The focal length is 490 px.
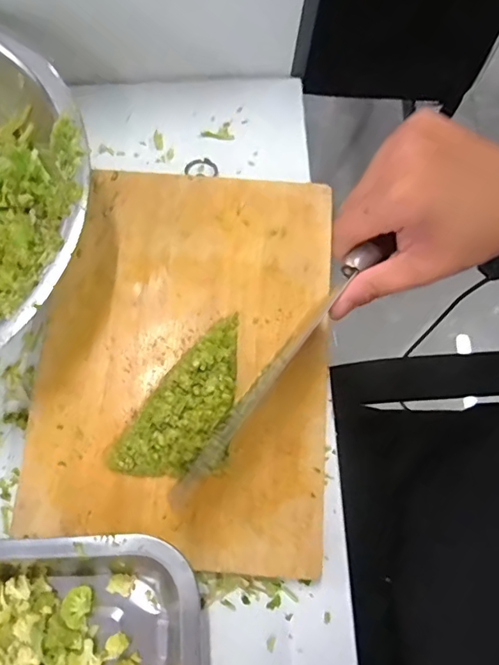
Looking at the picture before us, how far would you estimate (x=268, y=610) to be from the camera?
0.330 metres

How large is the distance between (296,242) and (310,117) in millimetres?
1133

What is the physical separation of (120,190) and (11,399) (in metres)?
0.195

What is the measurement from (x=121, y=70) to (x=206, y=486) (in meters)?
0.381

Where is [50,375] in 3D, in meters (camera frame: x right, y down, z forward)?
(-0.151, 0.033, 0.360)

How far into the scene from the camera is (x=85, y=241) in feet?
1.317

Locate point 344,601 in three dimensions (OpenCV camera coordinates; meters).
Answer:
(0.068, 0.194, 0.340)

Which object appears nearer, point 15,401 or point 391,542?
point 15,401

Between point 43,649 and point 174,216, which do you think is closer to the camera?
point 43,649

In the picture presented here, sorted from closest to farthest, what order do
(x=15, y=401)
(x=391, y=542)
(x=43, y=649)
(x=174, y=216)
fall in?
(x=43, y=649)
(x=15, y=401)
(x=174, y=216)
(x=391, y=542)

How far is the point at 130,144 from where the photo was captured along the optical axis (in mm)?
462

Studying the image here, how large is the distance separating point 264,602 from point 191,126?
15.90 inches

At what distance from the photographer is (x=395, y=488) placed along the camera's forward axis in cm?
52.5

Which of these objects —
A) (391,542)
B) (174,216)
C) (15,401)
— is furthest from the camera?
(391,542)

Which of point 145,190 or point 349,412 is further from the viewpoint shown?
point 349,412

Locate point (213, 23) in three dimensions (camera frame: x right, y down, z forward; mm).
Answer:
(-32, -255, 443)

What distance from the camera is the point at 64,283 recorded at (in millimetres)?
384

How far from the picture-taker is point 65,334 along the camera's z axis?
1.216ft

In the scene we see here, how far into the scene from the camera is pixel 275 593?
33.4 centimetres

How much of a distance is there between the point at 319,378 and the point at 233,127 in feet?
0.816

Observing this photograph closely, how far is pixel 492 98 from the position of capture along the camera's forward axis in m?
1.799

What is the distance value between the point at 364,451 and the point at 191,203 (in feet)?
1.020

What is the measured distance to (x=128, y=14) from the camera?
425mm
